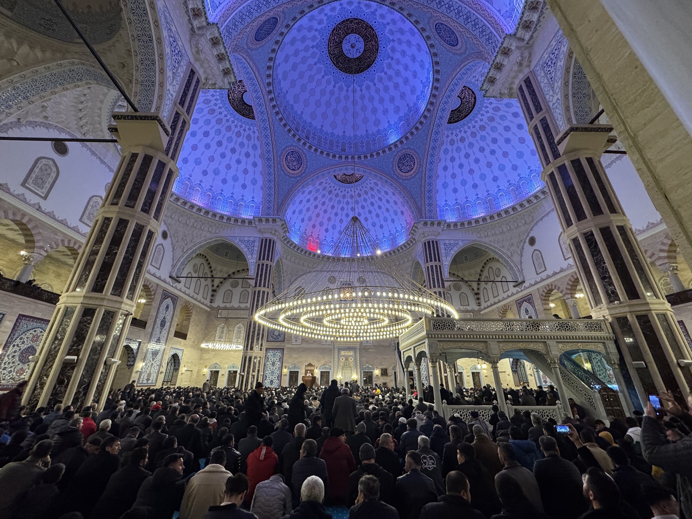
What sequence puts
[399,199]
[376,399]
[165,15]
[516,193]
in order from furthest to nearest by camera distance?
[399,199], [516,193], [376,399], [165,15]

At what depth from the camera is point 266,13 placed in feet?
40.5

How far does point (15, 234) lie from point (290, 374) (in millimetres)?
13970

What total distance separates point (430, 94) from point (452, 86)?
1138 mm

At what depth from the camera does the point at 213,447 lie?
414 cm

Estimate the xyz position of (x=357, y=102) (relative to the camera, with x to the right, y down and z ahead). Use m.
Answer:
(0.66, -9.12, 17.66)

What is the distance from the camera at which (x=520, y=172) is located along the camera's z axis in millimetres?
15211

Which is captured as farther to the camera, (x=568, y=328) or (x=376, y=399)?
(x=376, y=399)

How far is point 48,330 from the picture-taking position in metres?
5.34

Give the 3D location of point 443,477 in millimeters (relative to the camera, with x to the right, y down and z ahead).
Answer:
(1032, 2319, 3227)

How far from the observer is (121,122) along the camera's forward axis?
258 inches

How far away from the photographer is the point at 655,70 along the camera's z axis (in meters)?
1.33

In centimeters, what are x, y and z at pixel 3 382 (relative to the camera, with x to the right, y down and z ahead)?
(-950, 342, 842)

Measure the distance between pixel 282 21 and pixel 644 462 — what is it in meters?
17.0

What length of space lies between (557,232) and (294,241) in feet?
45.8

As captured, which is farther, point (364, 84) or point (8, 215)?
point (364, 84)

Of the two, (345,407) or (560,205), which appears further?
(560,205)

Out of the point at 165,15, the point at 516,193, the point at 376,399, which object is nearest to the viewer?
the point at 165,15

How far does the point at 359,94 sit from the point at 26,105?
14.2 meters

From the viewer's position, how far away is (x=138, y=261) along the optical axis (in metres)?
6.25

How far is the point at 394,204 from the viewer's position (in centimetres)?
1966

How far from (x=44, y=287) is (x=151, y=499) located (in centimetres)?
1333

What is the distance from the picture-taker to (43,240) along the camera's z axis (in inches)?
354
